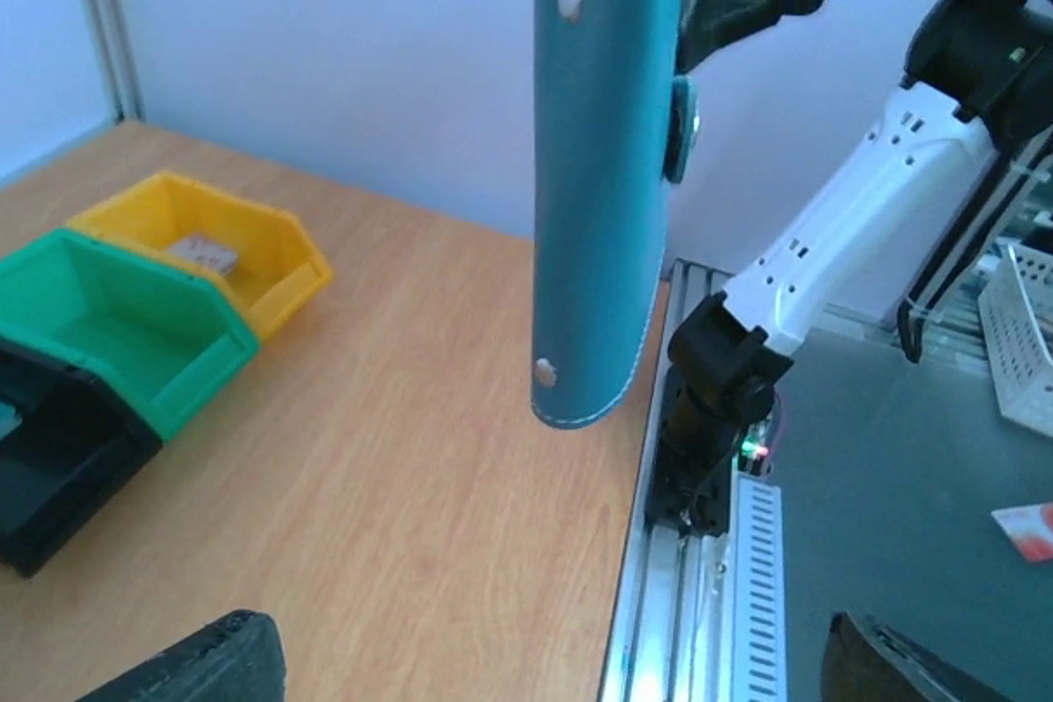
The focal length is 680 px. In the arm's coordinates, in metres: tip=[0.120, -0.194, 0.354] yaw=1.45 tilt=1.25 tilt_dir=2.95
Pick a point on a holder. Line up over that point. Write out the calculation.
Holder: pixel (601, 208)
Going straight down, the gripper lands: below the picture
Offset right in the picture ≈ 0.003 m
Offset up in the picture ≈ 0.076 m
Picture right, in the arm's axes = (cos(yaw), sin(yaw)) = (cos(1.45), sin(1.45)) = (0.121, 0.993)
Picture up, in the arm's axes = (-sin(yaw), cos(yaw)) = (-0.993, 0.121)
Move = offset right × picture right + offset up × picture up = 0.003 × (0.121, 0.993) + 0.076 × (-0.993, 0.121) = (-0.075, 0.012) m
Goal = tip + move = (0.120, -0.194) + (-0.075, 0.012) = (0.045, -0.182) m
Distance to move = √((-0.075)² + 0.012²) = 0.076 m
Lined up already (within 0.02 m)? 0.076 ≥ 0.02, so no
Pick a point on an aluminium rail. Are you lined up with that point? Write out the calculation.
Aluminium rail: pixel (691, 659)
Going straight down, the gripper lands: below the picture
Offset right in the picture ≈ 0.172 m
Offset up in the picture ≈ 0.177 m
Picture right, in the arm's axes = (cos(yaw), sin(yaw)) = (cos(1.45), sin(1.45)) = (0.121, 0.993)
Picture up, in the arm's axes = (-sin(yaw), cos(yaw)) = (-0.993, 0.121)
Move = offset right × picture right + offset up × picture up = 0.172 × (0.121, 0.993) + 0.177 × (-0.993, 0.121) = (-0.155, 0.192) m
Goal = tip + move = (0.120, -0.194) + (-0.155, 0.192) = (-0.035, -0.002) m
Distance to move = √((-0.155)² + 0.192²) = 0.247 m
Lined up (within 0.02 m)? 0.247 ≥ 0.02, so no
